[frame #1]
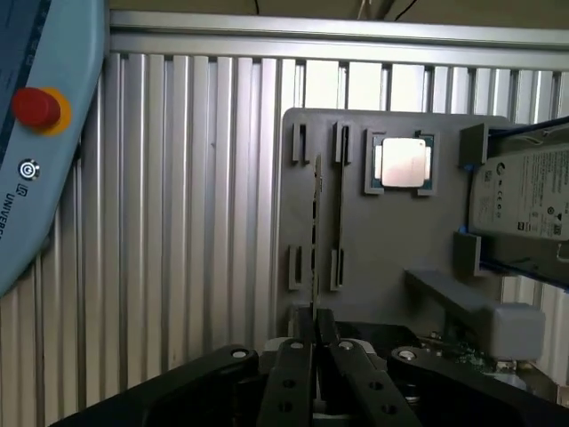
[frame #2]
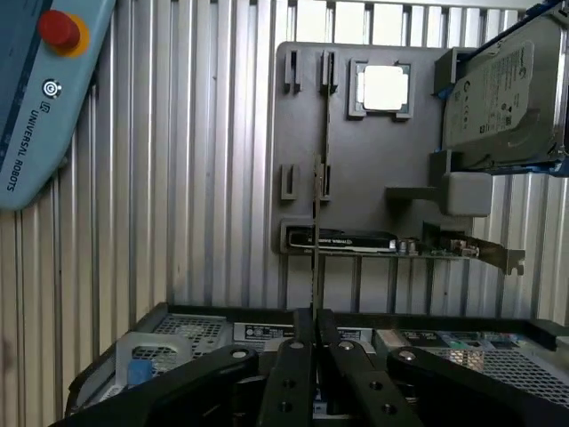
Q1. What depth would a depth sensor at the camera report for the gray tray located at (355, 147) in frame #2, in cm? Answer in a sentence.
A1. It's roughly 35.8 cm from the lens.

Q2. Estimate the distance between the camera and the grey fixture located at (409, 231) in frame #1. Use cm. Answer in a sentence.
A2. The depth is 32.1 cm.

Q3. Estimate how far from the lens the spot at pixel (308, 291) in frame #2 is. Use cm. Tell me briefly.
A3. Depth: 37.6 cm.

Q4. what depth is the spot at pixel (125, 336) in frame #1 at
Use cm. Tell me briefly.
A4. Estimated at 33.2 cm.

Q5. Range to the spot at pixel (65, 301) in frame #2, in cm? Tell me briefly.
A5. Depth: 36.7 cm.

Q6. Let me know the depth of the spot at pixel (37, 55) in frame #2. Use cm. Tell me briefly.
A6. Estimated at 31.2 cm.

